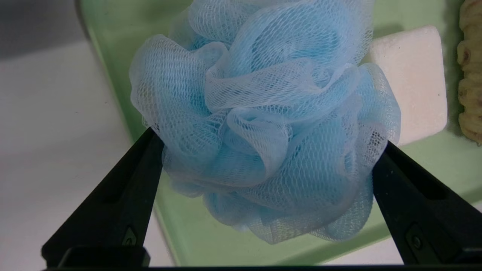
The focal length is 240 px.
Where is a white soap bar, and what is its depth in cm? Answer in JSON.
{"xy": [405, 52], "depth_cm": 17.7}
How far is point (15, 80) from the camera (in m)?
0.163
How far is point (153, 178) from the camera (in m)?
0.100
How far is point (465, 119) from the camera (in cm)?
21.4
